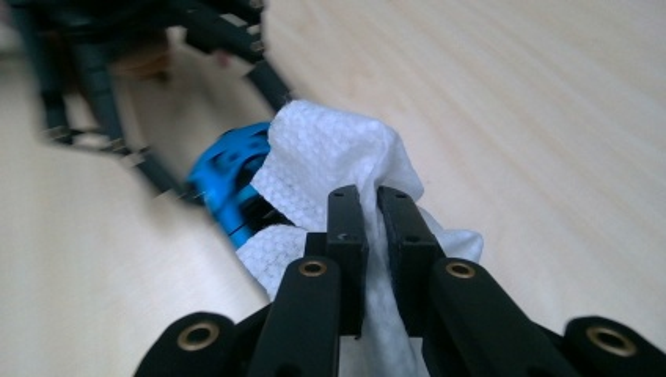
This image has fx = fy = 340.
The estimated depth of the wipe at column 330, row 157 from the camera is 9.7 centimetres.
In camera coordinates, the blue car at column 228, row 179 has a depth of 17.0 centimetres.
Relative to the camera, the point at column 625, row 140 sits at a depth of 20.4 centimetres.
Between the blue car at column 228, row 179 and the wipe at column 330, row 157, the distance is 9.0 centimetres.
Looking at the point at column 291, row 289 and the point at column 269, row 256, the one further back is the point at column 269, row 256.
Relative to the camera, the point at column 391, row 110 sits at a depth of 22.1 centimetres.
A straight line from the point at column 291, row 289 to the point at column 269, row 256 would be 5.9 centimetres long.
